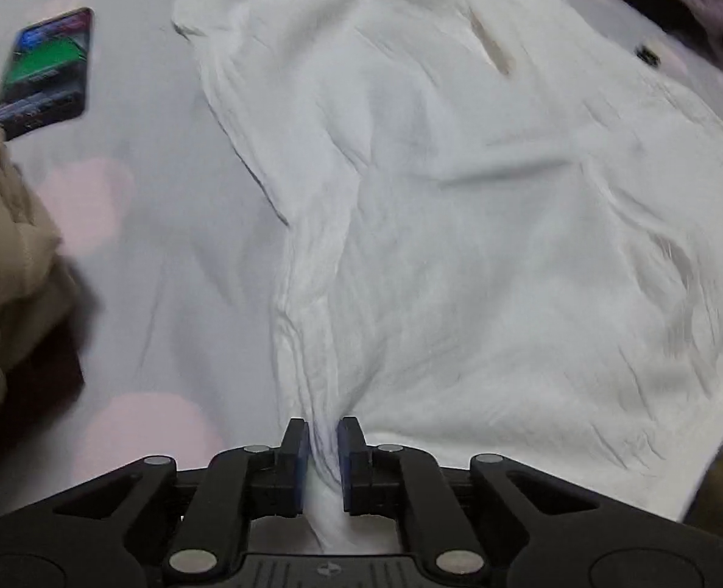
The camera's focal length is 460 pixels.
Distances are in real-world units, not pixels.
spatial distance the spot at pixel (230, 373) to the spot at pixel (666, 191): 31.1cm.
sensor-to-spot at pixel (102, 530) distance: 5.7cm.
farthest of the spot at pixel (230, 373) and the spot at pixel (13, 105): The spot at pixel (13, 105).
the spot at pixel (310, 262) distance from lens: 21.9cm.
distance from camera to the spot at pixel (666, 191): 27.2cm.
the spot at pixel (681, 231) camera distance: 25.0cm.
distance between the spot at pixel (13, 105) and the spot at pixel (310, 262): 26.6cm.
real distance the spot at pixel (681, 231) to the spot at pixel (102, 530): 33.2cm.
